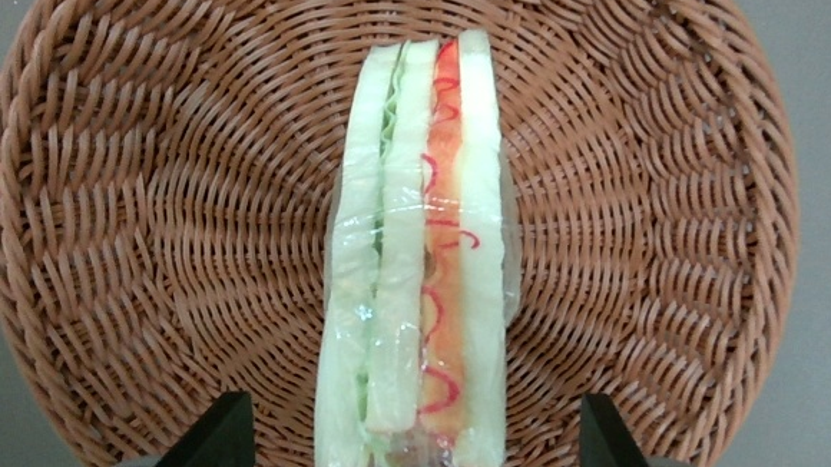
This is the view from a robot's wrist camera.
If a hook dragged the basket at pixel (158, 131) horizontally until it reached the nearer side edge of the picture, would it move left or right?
left
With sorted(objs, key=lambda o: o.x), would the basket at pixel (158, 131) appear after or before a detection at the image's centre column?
before
